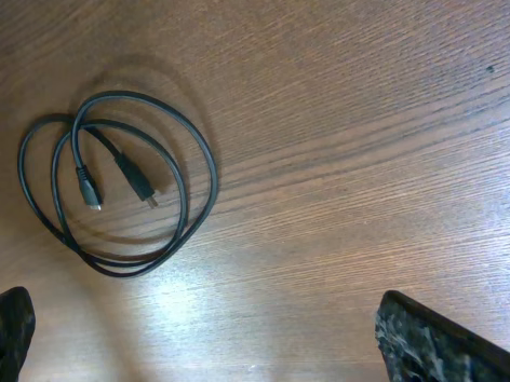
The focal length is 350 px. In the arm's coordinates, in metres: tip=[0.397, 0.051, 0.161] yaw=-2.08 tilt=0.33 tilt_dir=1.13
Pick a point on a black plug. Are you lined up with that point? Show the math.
Black plug: pixel (136, 178)
Where the gripper would land: (286, 135)
Gap right in the picture ≈ -0.115 m
Gap up in the picture ≈ -0.046 m
Picture right, in the arm's axes = (cos(yaw), sin(yaw)) = (cos(-2.08), sin(-2.08)) = (-0.487, -0.873)
Picture up, in the arm's axes = (-sin(yaw), cos(yaw)) = (0.873, -0.487)
Move = gap right · picture right + gap up · picture up = -0.115 · (-0.487, -0.873) + (-0.046) · (0.873, -0.487) = (0.016, 0.123) m
Goal = tip + move = (0.397, 0.051) + (0.016, 0.123) = (0.413, 0.174) m
Distance to move = √(0.016² + 0.123²) = 0.124 m
Lined up (within 0.02 m)? 0.124 ≥ 0.02, so no
